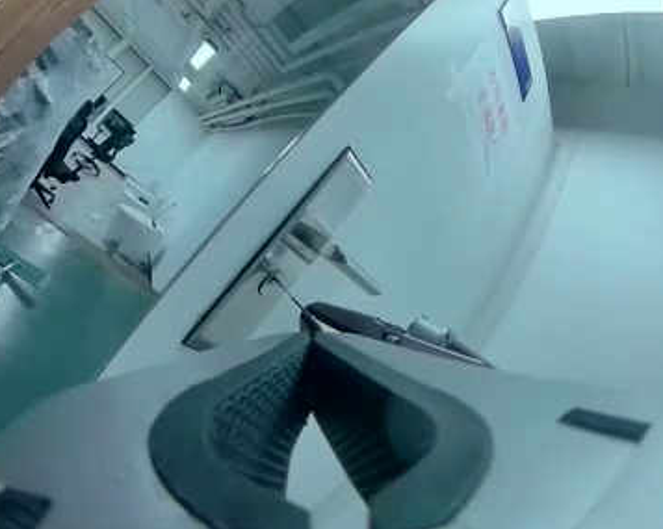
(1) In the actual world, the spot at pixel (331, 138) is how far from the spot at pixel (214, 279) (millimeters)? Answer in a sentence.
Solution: Going straight from the spot at pixel (331, 138) to the spot at pixel (214, 279) covers 235 mm.
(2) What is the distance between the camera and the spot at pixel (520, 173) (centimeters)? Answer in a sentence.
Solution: From the viewpoint of this photo, the spot at pixel (520, 173) is 79.2 cm away.
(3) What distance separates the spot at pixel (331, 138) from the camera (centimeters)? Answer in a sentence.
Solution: The spot at pixel (331, 138) lies at roughly 34.2 cm from the camera.
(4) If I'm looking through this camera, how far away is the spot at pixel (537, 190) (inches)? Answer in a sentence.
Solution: Measured from the camera, the spot at pixel (537, 190) is 37.7 in away.
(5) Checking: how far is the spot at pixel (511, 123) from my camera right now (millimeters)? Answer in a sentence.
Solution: The camera sees the spot at pixel (511, 123) at a depth of 650 mm.
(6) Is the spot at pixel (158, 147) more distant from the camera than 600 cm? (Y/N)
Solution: N
